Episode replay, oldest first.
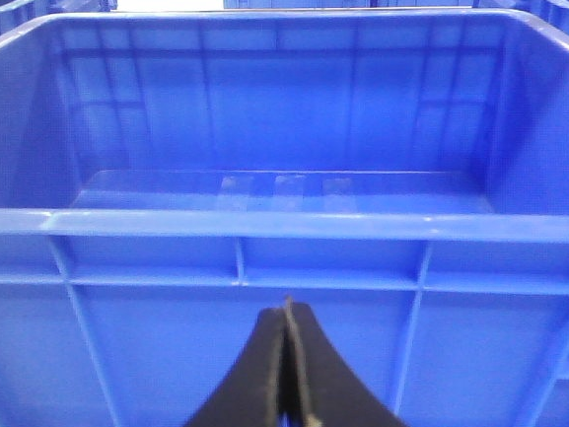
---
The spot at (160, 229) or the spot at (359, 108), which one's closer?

spot at (160, 229)

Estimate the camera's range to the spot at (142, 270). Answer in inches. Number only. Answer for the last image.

7

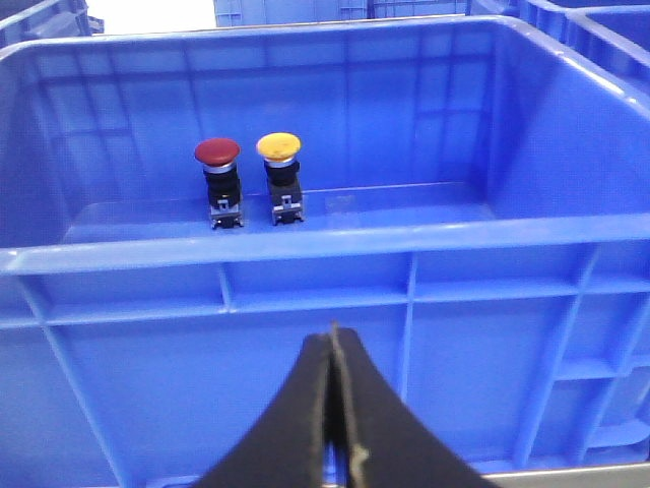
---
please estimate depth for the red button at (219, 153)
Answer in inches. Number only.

17

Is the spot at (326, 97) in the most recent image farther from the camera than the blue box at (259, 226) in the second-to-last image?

Yep.

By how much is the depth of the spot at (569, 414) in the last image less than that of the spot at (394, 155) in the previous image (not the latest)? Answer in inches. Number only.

10

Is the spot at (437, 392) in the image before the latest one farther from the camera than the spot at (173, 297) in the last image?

Yep.

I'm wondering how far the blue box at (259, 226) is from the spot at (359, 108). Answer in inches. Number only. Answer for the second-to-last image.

13

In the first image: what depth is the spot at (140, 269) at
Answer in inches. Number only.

7

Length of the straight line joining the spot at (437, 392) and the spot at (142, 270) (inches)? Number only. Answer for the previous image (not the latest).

6

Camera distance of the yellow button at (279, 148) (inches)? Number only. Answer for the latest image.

17

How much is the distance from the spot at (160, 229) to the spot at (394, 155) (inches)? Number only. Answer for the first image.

15

